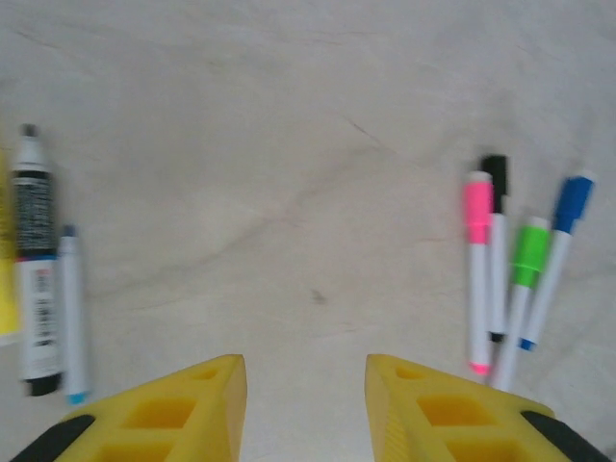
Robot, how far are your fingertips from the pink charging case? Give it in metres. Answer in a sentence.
No pink charging case in view, so I can't say.
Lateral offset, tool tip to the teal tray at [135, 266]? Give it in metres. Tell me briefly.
I can't spot any teal tray.
Locate the thick black-and-white marker with one point.
[37, 279]
